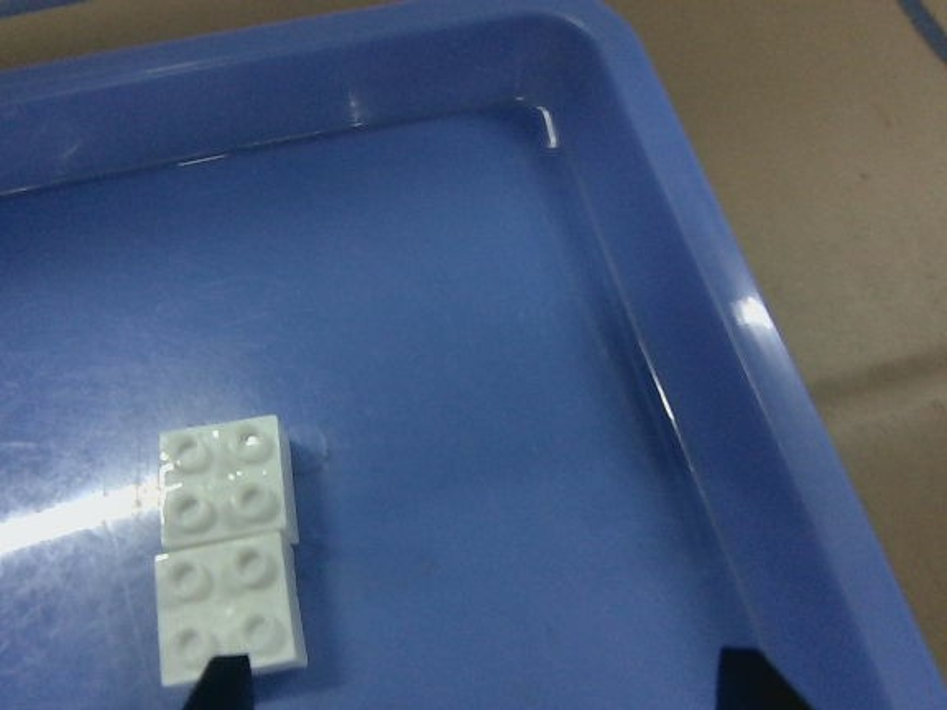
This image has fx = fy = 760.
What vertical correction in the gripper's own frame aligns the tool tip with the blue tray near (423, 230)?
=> up by 101 mm
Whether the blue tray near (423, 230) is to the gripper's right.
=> nope
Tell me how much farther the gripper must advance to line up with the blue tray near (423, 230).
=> about 106 mm
